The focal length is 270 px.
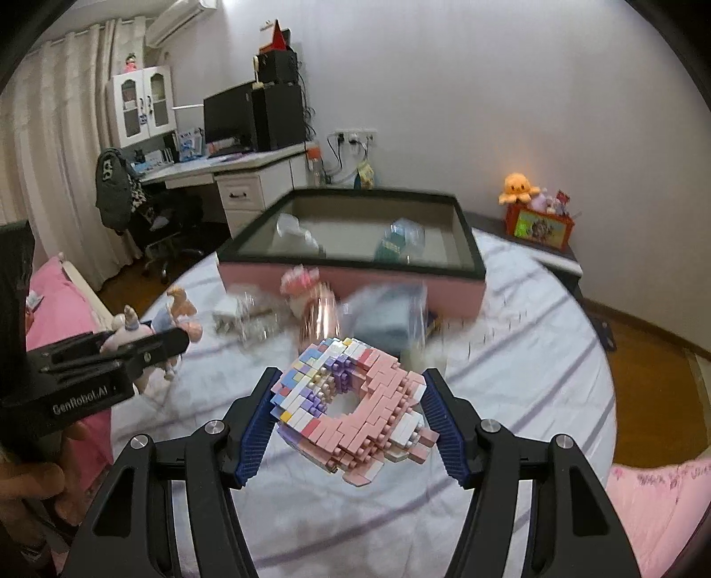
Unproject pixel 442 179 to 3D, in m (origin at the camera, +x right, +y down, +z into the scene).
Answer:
(0.485, -0.659, 1.281)

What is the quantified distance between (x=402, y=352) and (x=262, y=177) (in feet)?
3.986

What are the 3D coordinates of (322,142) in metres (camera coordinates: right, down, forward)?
(-0.162, -0.953, 1.399)

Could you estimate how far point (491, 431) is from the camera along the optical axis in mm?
68

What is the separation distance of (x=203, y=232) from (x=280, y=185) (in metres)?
1.317

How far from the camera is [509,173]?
1098mm

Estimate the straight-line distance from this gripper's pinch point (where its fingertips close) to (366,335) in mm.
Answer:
56

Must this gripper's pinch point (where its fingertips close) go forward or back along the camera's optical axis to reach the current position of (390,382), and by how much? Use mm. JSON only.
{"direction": "back", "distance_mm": 34}

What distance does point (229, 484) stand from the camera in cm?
6.0

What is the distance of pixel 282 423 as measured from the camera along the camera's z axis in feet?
0.284

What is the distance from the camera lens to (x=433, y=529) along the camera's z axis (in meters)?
0.119

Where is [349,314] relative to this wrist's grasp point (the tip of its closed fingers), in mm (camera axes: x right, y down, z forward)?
(-2, -30, 57)

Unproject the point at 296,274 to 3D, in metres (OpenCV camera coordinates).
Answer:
(-0.049, -0.028, 0.247)

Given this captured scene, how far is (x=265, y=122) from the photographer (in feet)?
3.641

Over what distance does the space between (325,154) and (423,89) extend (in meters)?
0.687

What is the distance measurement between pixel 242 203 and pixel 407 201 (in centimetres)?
107.3

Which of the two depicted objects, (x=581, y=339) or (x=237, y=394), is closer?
(x=237, y=394)

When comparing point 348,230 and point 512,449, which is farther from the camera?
point 348,230

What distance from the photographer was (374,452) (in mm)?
81

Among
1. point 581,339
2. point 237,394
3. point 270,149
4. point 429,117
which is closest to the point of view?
point 237,394

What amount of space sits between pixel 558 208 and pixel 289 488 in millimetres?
1459

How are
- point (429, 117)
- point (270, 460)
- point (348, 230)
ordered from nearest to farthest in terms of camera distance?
point (270, 460) < point (348, 230) < point (429, 117)

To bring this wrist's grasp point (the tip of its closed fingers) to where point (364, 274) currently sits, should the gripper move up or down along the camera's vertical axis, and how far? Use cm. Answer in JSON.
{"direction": "up", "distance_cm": 6.4}

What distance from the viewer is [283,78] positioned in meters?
1.020

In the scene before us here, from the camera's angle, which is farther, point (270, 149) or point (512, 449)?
point (270, 149)

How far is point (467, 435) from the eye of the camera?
70 mm

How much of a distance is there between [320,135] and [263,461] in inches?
65.10
